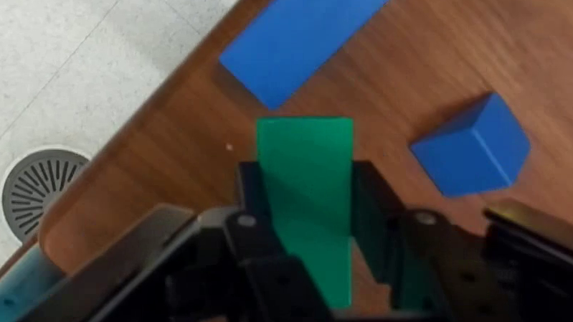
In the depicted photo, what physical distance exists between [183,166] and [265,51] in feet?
0.217

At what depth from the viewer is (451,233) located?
12.9 centimetres

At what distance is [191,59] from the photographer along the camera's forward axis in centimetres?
21.6

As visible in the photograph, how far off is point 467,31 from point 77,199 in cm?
17.6

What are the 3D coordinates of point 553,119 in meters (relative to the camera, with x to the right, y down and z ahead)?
(0.107, -0.017, 0.228)

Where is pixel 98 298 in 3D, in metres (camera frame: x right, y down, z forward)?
(-0.035, 0.026, 0.095)

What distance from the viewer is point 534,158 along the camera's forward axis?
231 mm

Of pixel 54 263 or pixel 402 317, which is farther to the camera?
pixel 54 263

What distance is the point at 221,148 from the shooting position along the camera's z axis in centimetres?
22.2

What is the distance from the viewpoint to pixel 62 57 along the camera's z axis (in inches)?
36.72

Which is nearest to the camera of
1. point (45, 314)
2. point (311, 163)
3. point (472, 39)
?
point (45, 314)

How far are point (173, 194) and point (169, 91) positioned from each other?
0.045 m

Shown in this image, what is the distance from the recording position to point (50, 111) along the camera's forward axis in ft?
3.125

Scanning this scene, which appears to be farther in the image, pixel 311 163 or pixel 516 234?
pixel 311 163

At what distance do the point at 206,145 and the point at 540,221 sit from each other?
12.9 cm

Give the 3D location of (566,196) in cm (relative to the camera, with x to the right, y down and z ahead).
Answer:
(11.6, 1.4, 23.6)

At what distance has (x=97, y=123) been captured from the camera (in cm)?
96.5

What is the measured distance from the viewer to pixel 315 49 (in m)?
0.187

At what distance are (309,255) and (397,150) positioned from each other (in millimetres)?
81

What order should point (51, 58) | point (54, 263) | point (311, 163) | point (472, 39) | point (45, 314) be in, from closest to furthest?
point (45, 314) < point (311, 163) < point (472, 39) < point (54, 263) < point (51, 58)

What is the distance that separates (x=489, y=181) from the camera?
0.699 ft

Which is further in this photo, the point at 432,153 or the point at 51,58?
the point at 51,58
